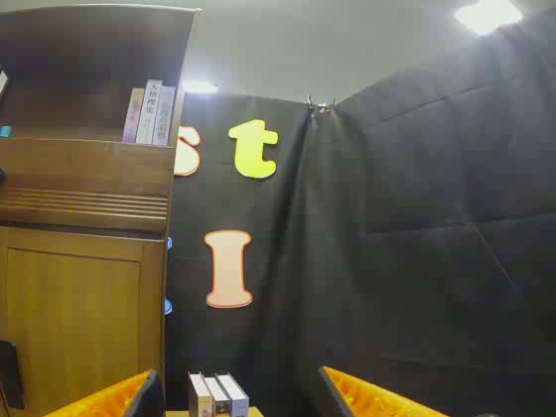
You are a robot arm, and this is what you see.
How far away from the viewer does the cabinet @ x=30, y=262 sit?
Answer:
331 millimetres
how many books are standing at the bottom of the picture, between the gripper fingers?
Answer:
three books
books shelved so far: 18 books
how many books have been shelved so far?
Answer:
18 books have been shelved so far.
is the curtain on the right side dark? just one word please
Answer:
yes
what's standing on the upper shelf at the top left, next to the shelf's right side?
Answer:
a few books
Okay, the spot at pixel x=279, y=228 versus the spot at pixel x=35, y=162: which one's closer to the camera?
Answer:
The spot at pixel x=35, y=162
